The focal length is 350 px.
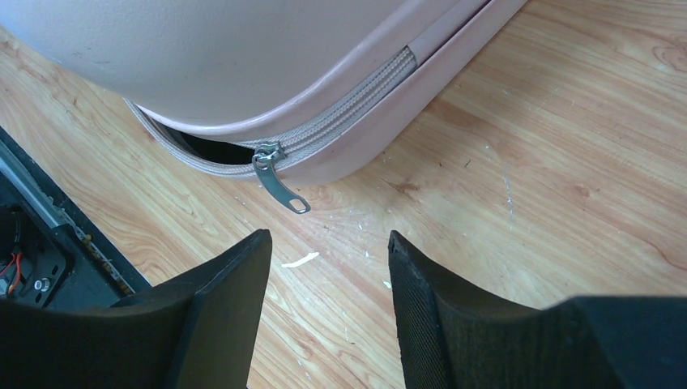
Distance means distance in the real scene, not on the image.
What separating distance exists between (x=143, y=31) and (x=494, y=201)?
0.713 ft

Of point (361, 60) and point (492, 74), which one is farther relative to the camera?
point (492, 74)

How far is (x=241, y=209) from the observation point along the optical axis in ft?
0.993

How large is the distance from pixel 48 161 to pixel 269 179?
1.253ft

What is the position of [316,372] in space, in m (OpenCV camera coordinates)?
(-0.018, 0.136, 0.261)

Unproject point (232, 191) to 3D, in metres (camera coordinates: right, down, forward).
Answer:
(-0.096, -0.001, 0.308)

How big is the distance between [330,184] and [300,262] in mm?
67

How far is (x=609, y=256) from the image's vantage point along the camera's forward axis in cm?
21.0

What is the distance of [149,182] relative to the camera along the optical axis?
342mm

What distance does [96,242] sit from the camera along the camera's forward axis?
0.364 metres

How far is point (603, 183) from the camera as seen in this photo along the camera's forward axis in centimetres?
21.5

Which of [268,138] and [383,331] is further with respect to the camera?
[383,331]

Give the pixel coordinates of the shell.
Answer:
[244,49]

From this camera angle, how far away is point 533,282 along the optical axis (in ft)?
0.726

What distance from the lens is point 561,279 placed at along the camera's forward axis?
216 millimetres

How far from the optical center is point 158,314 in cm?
6.1

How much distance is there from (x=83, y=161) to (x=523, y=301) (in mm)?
444

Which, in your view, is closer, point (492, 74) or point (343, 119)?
point (343, 119)
